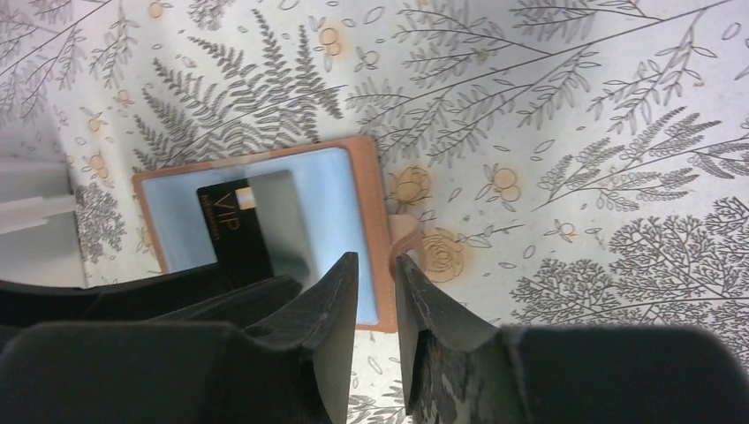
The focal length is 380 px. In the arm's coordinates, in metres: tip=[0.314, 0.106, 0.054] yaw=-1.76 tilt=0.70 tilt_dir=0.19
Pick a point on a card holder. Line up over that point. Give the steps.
Card holder: at (394, 242)
Going straight down, the gripper lands at: (406, 230)
Offset right in the picture ~ -0.005 m
Offset up in the picture ~ -0.006 m
Picture right, in the arm's axes = (cos(yaw), sin(yaw)) = (cos(-1.76), sin(-1.76)) = (-0.188, -0.982)
Picture up, in the arm's axes = (-sin(yaw), cos(yaw)) = (0.982, -0.188)
Move = offset right * picture right + offset up * picture up = -0.005 * (-0.188, -0.982) + (-0.006) * (0.982, -0.188) = (-0.005, 0.006) m
New position = tip + move = (0.314, 0.106) + (-0.005, 0.006) = (0.309, 0.112) m
Distance to move = sqrt((-0.005)**2 + 0.006**2) = 0.008 m
Lined up already (within 0.02 m)? 0.008 < 0.02, so yes
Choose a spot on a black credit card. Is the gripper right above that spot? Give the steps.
Black credit card: at (227, 198)
Going straight down, the gripper lands at: (406, 230)
Offset right in the picture ~ -0.095 m
Offset up in the picture ~ 0.014 m
Picture right, in the arm's axes = (cos(yaw), sin(yaw)) = (cos(-1.76), sin(-1.76)) = (-0.188, -0.982)
Picture up, in the arm's axes = (-sin(yaw), cos(yaw)) = (0.982, -0.188)
Move = offset right * picture right + offset up * picture up = -0.095 * (-0.188, -0.982) + 0.014 * (0.982, -0.188) = (0.032, 0.091) m
New position = tip + move = (0.314, 0.106) + (0.032, 0.091) = (0.346, 0.197) m
Distance to move = sqrt(0.032**2 + 0.091**2) = 0.096 m
Lined up (within 0.02 m)? 0.096 >= 0.02, so no
